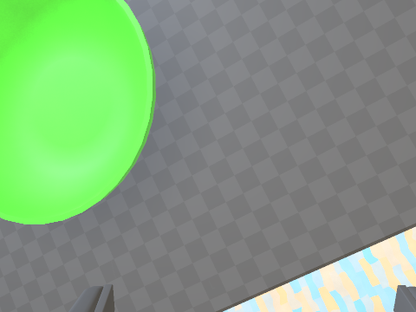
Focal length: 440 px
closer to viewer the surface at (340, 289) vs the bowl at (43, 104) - the bowl at (43, 104)
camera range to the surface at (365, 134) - 9 inches
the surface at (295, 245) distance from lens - 9 inches
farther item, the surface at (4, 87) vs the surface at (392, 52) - the surface at (4, 87)
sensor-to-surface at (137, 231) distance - 10 inches
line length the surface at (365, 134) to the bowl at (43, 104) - 8 inches
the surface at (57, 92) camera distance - 11 inches
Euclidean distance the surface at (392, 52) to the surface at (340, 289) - 37 inches
